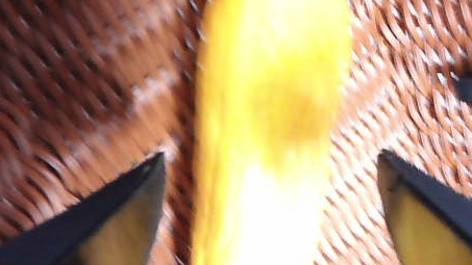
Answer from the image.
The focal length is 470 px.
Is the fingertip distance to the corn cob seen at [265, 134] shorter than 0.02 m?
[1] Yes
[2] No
[2] No
